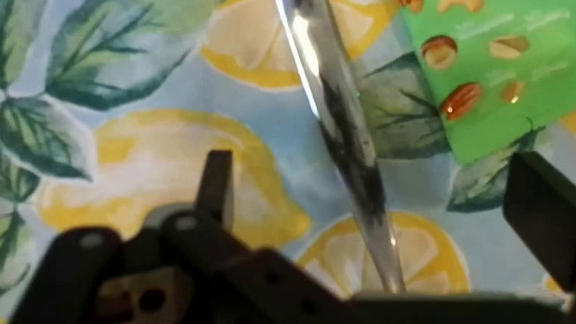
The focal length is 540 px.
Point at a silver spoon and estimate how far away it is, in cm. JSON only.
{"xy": [340, 117], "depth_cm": 17.5}
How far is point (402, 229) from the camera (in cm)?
18.9
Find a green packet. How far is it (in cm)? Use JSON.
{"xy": [507, 12], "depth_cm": 16.5}
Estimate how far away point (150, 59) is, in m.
0.175
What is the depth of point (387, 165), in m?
0.185
